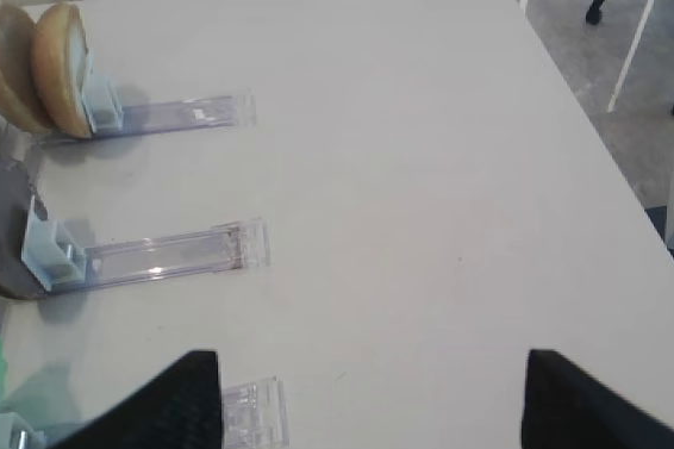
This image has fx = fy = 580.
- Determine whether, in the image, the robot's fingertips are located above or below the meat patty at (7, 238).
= below
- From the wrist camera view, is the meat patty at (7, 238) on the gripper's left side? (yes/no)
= yes
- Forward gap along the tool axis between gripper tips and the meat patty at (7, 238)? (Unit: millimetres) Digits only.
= 166
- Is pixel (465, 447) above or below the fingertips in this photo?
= below
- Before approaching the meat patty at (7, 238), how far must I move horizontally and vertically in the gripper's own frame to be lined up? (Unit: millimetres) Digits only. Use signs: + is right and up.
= (-176, -23)
